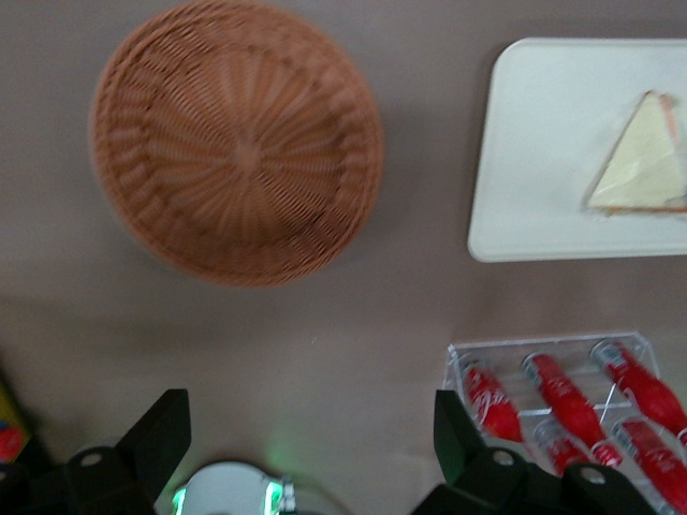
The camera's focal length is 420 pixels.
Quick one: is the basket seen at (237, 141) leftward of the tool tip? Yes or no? yes
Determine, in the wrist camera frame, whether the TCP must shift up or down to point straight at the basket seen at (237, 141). up
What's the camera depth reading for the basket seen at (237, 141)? 0.461 metres
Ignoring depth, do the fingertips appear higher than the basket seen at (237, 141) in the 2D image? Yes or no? no
